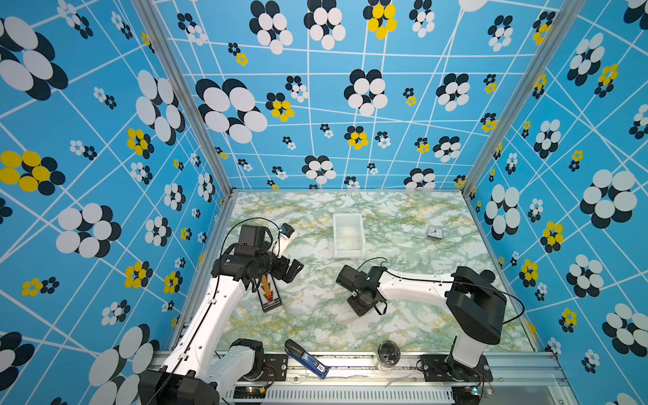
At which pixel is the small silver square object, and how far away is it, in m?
(435, 232), 1.042 m
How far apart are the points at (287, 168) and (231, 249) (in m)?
0.644
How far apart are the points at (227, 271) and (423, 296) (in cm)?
41.9
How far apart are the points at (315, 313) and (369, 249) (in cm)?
32.8
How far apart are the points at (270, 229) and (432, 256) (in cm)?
68.2
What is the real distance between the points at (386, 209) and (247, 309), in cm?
71.2
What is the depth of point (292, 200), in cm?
118.9
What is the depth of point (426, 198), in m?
1.191
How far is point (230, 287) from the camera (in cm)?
49.6
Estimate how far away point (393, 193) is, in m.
1.220
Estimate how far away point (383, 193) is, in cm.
122.2
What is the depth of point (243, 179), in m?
1.222
